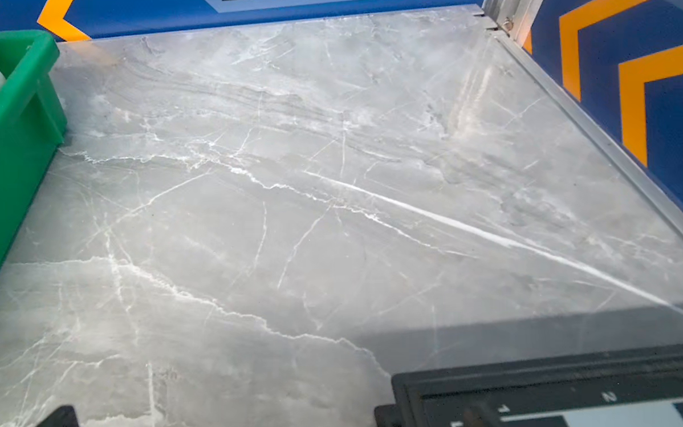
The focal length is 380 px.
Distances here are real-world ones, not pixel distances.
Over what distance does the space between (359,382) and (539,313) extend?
0.309ft

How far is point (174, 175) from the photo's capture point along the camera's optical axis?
0.236m

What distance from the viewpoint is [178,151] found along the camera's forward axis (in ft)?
0.821

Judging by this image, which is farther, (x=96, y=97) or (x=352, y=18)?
(x=352, y=18)

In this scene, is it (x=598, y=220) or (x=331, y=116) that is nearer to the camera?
(x=598, y=220)

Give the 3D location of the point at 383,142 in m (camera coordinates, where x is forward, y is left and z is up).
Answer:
(0.273, -0.026, 0.046)

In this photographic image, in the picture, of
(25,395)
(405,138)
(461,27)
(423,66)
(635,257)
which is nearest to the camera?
(25,395)

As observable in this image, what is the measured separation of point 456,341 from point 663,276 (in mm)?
115

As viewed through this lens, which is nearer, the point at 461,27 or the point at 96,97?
the point at 96,97

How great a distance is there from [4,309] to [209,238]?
0.361ft

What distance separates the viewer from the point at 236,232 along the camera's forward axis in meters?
0.214

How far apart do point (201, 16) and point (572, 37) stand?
14.51 inches

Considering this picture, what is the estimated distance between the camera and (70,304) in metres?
0.175

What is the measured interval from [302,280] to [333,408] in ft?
0.193

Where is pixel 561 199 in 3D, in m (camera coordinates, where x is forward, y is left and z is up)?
(0.254, -0.126, 0.008)

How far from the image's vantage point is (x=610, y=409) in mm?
142

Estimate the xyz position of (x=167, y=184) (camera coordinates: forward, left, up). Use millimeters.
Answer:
(231, 113, 17)

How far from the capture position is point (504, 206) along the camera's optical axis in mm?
247

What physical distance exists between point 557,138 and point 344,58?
170 mm

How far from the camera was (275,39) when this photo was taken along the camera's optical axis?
355 millimetres

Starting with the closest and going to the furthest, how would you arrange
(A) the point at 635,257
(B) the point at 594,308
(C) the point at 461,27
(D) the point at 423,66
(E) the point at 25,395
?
(E) the point at 25,395 < (B) the point at 594,308 < (A) the point at 635,257 < (D) the point at 423,66 < (C) the point at 461,27

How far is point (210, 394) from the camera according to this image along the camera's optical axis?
160 mm

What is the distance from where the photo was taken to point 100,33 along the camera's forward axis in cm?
37.6
